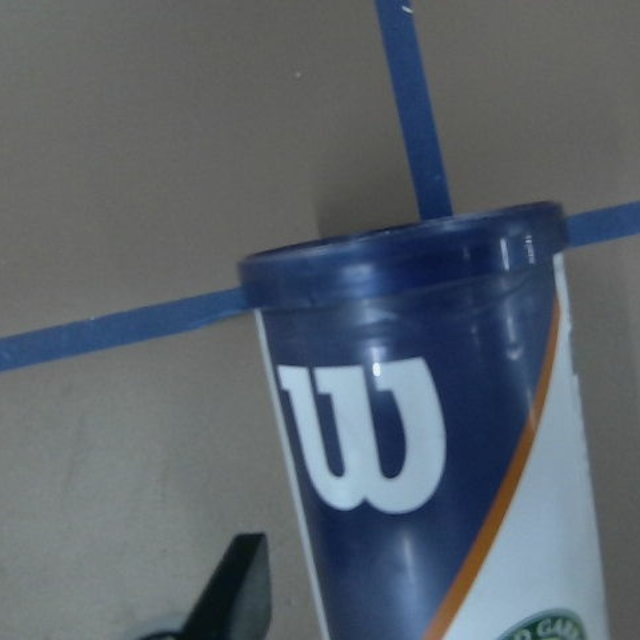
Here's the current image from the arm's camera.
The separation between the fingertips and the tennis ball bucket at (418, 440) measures 4 centimeters.
